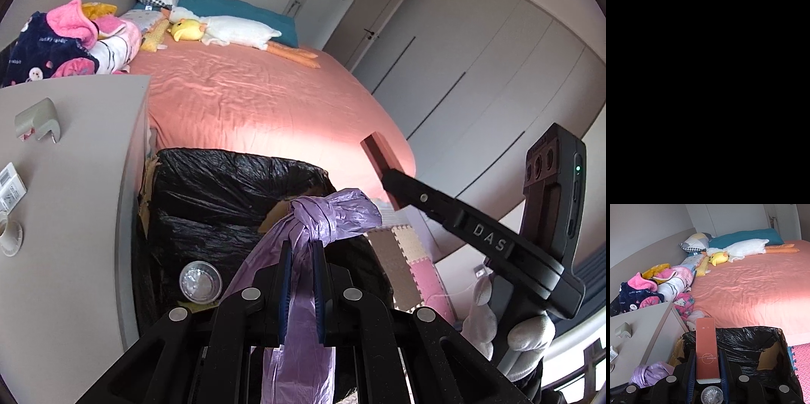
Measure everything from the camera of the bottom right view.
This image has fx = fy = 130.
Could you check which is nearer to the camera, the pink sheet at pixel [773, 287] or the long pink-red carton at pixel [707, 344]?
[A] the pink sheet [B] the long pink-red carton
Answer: B
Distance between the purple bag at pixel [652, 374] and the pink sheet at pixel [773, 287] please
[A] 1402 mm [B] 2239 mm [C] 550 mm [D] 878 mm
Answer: D
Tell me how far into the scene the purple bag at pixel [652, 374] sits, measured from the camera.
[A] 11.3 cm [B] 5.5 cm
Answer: A
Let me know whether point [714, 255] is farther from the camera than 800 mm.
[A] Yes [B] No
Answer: A
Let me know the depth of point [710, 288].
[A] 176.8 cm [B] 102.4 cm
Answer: B
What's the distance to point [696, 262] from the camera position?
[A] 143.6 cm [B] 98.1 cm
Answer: A
